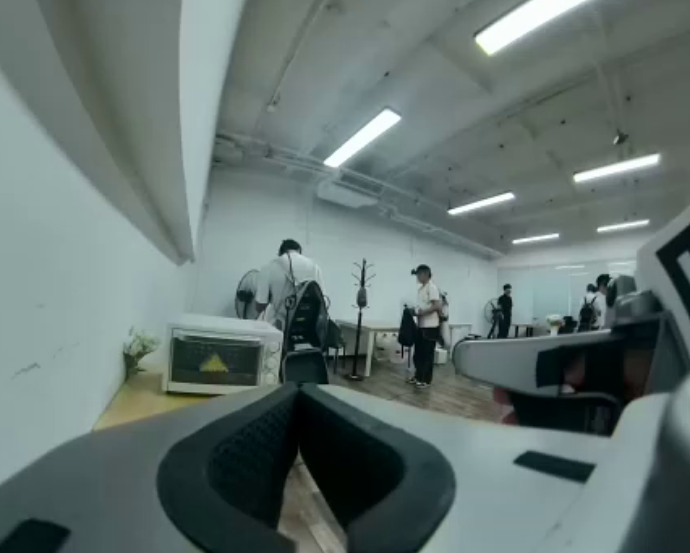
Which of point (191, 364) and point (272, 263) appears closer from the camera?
point (191, 364)

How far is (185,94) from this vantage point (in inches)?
13.05

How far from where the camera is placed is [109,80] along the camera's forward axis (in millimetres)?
214

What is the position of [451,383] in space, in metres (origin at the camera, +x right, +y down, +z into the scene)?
(1.661, 1.616, 3.584)

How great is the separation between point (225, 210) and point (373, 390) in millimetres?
3369

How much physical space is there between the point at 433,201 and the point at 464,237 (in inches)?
62.88

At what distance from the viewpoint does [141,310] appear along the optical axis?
34.49 inches

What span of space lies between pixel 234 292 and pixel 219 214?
123.4cm

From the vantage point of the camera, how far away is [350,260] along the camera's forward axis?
4.418m

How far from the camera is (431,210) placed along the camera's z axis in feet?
16.784

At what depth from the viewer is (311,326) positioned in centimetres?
163.2

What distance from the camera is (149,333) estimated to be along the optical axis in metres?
0.740

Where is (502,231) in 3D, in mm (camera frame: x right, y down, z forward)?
(4138, -1129, 6021)

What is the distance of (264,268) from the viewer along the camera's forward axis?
1544 millimetres

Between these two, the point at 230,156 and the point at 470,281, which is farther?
the point at 470,281

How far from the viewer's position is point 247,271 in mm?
3478

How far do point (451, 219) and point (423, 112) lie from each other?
3.216m

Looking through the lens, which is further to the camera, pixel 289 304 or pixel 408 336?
pixel 408 336

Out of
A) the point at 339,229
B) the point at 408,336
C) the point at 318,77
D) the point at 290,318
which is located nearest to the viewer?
the point at 290,318

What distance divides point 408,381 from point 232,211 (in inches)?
147.01

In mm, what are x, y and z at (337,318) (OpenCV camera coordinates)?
(-113, 718, 4158)

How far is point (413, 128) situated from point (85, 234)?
348.9 cm

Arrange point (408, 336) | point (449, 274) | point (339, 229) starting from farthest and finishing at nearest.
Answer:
point (449, 274) → point (339, 229) → point (408, 336)
